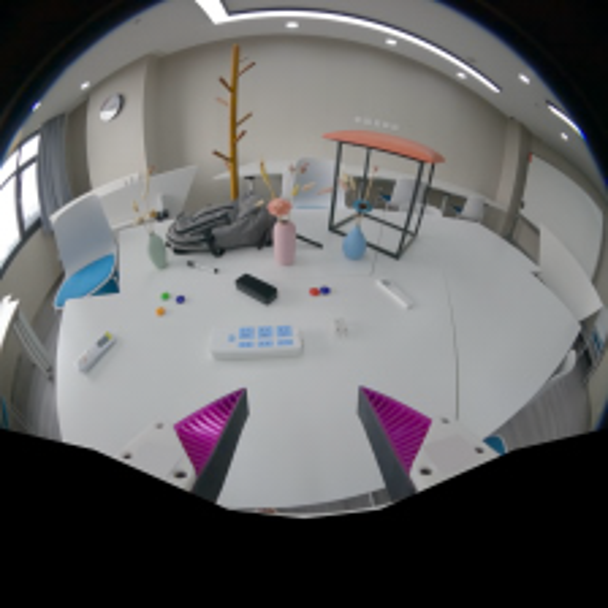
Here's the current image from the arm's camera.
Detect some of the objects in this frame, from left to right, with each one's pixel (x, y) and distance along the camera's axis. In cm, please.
green vase: [156, 251]; 73.5 cm
gray backpack: [242, 221]; 84.9 cm
white power strip: [256, 340]; 54.4 cm
black eyeglass case: [261, 291]; 67.6 cm
pink vase: [283, 229]; 73.7 cm
blue and white chair: [316, 177]; 166.0 cm
blue vase: [354, 245]; 84.1 cm
white power strip: [397, 294]; 71.8 cm
blue and white chair: [473, 210]; 244.4 cm

